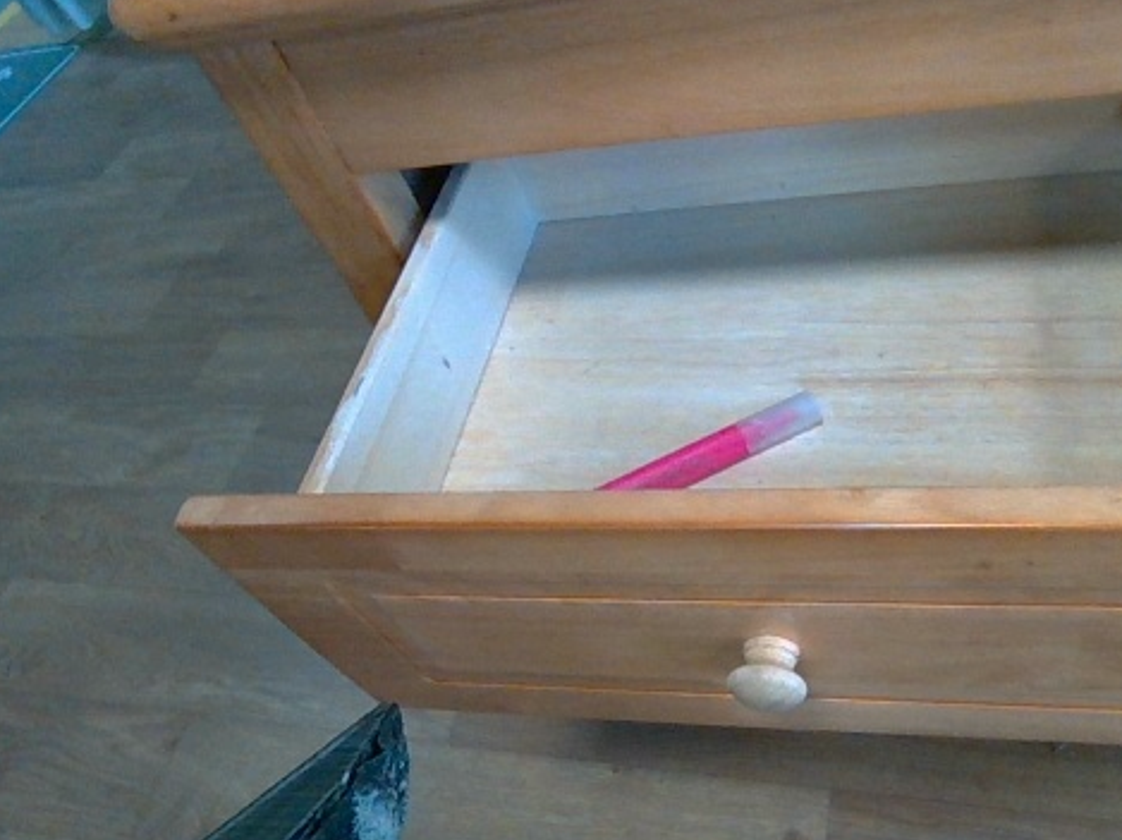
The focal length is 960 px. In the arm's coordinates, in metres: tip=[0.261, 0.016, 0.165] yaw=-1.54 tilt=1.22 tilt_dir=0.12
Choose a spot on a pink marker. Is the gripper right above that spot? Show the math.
Pink marker: at (704, 446)
Going straight down, the gripper lands: below the picture
Offset right in the picture: about -0.056 m
Offset up in the picture: about 0.235 m
Picture right, in the arm's axes = (cos(yaw), sin(yaw)) = (cos(-1.54), sin(-1.54)) = (0.031, -1.000)
Picture up, in the arm's axes = (-sin(yaw), cos(yaw)) = (1.000, 0.031)
Move = offset right * picture right + offset up * picture up = -0.056 * (0.031, -1.000) + 0.235 * (1.000, 0.031) = (0.233, 0.063) m
Goal = tip + move = (0.261, 0.016) + (0.233, 0.063) = (0.494, 0.079) m
Length of the move = sqrt(0.233^2 + 0.063^2) = 0.241 m
Lined up (within 0.02 m)? 0.241 >= 0.02, so no
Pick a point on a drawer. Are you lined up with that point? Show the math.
Drawer: at (819, 632)
Going straight down, the gripper lands: below the picture
Offset right in the picture: about -0.011 m
Offset up in the picture: about 0.113 m
Picture right, in the arm's axes = (cos(yaw), sin(yaw)) = (cos(-1.54), sin(-1.54)) = (0.031, -1.000)
Picture up, in the arm's axes = (-sin(yaw), cos(yaw)) = (1.000, 0.031)
Move = offset right * picture right + offset up * picture up = -0.011 * (0.031, -1.000) + 0.113 * (1.000, 0.031) = (0.113, 0.015) m
Goal = tip + move = (0.261, 0.016) + (0.113, 0.015) = (0.374, 0.031) m
Length of the move = sqrt(0.113^2 + 0.015^2) = 0.114 m
Lined up (within 0.02 m)? 0.114 >= 0.02, so no
